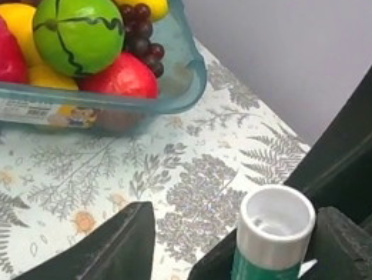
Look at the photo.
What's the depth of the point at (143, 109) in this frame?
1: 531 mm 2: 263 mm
1
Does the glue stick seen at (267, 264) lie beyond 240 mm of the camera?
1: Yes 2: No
2
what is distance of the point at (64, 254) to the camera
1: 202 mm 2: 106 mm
2
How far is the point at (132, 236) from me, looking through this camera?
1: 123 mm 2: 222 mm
1
